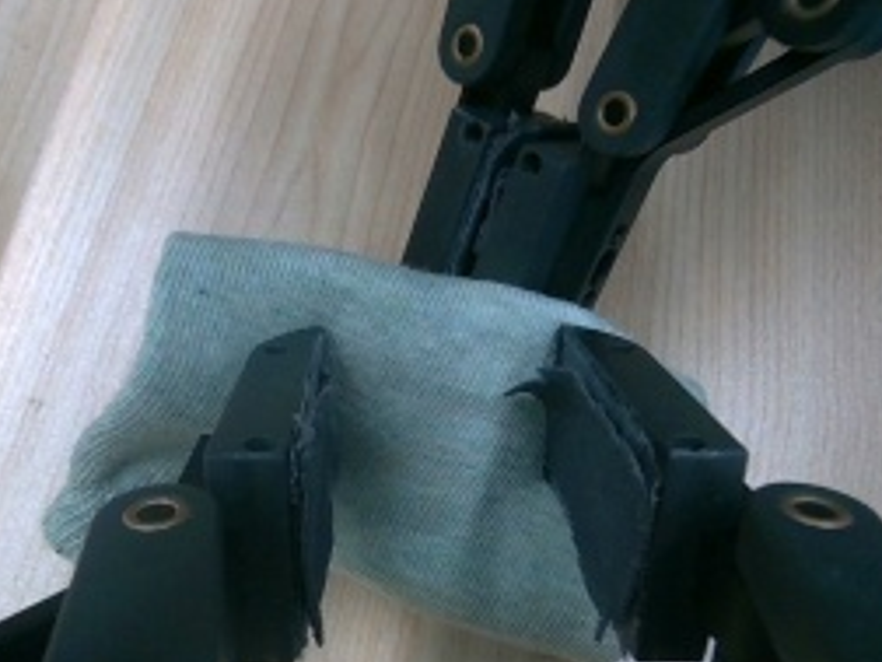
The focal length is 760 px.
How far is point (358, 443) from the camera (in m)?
0.094
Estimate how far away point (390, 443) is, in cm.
9.3
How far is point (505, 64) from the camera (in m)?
0.100
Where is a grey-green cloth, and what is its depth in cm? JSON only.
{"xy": [446, 516], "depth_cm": 9.4}
